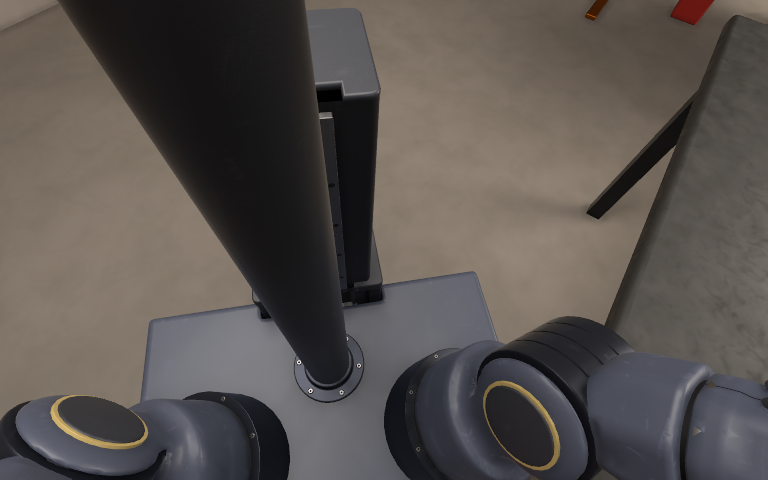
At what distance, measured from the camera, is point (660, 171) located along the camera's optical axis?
1.90 m

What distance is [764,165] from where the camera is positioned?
791 mm

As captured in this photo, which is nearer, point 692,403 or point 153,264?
point 692,403

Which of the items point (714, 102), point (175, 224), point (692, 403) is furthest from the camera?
point (175, 224)

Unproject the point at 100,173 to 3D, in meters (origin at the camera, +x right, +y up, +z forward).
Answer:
(-1.286, 0.302, 1.719)

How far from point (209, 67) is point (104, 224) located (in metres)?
1.90

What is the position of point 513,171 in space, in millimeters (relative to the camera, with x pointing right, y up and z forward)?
(633, 335, 1853)

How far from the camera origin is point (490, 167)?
1.86 metres

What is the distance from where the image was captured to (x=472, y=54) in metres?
2.28

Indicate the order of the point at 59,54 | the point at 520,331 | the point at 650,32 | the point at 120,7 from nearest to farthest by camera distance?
the point at 120,7 < the point at 520,331 < the point at 59,54 < the point at 650,32

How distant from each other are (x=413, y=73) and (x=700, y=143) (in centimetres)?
162.8

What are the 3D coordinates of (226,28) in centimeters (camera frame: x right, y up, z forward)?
(-3.1, 4.2, 7.5)

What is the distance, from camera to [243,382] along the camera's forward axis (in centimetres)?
47.4

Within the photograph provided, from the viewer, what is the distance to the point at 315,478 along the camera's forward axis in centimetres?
42.9

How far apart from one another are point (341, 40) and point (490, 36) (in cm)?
251.0

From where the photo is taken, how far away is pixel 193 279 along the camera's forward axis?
58.96 inches

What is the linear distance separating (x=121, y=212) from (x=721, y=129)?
2.04 m

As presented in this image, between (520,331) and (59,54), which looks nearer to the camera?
(520,331)

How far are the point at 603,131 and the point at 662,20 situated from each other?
1279 mm

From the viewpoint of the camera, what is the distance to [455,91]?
83.15 inches

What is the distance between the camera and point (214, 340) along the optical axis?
1.629 ft

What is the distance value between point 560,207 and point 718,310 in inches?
47.20

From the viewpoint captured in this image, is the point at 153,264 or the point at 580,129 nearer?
the point at 153,264
